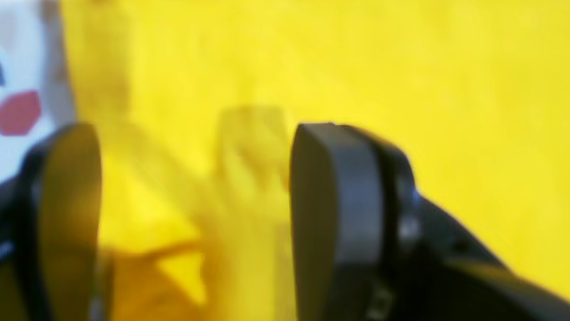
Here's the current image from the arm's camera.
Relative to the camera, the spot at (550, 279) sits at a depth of 0.155 m.
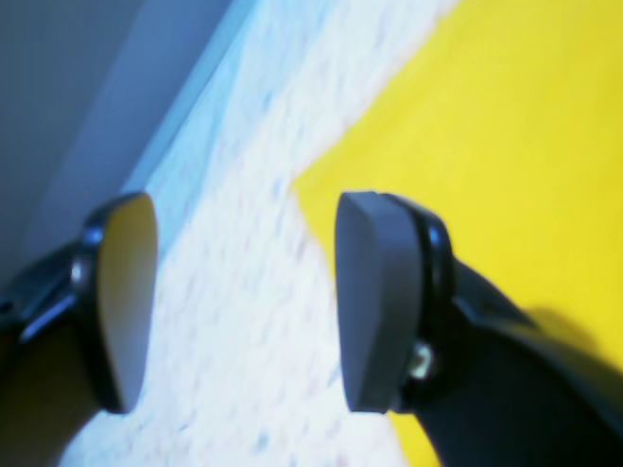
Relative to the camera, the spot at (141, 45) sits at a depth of 0.647 m.
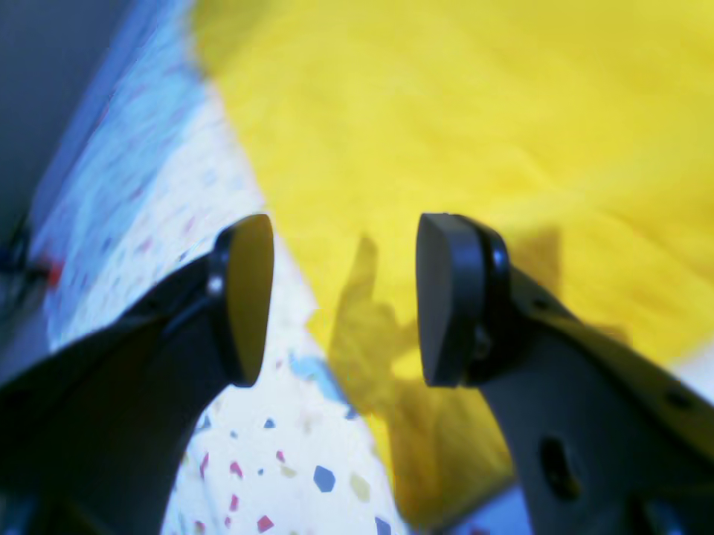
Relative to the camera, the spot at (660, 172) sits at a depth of 0.135 m.
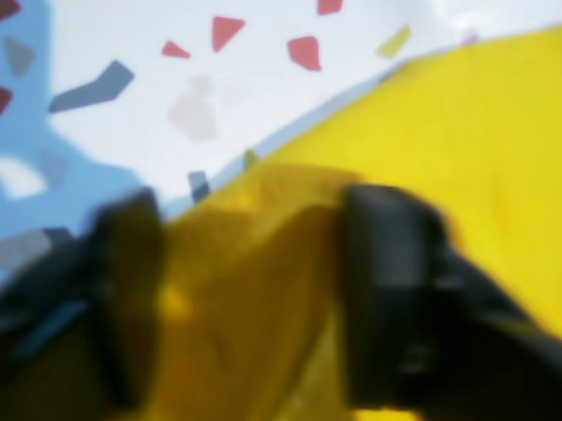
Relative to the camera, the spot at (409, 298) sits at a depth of 0.086 m.
